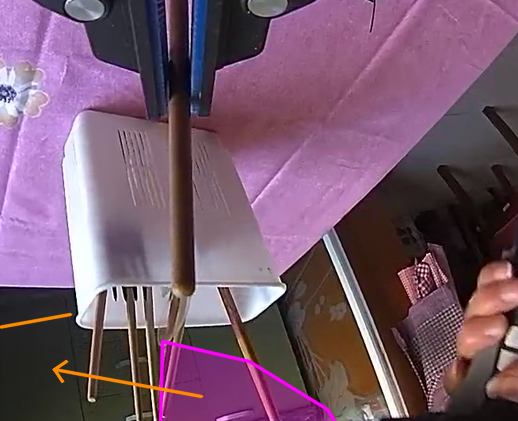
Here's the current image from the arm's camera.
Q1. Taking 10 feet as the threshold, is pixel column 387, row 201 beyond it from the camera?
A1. no

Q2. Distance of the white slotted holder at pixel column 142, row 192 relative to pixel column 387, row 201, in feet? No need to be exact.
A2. approx. 7 feet

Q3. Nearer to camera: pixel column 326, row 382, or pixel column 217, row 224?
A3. pixel column 217, row 224

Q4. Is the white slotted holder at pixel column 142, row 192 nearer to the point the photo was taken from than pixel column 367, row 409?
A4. yes

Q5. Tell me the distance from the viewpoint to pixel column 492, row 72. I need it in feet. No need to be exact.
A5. approx. 6 feet

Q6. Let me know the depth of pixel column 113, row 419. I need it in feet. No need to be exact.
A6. approx. 5 feet

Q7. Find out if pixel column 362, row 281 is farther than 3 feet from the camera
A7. yes

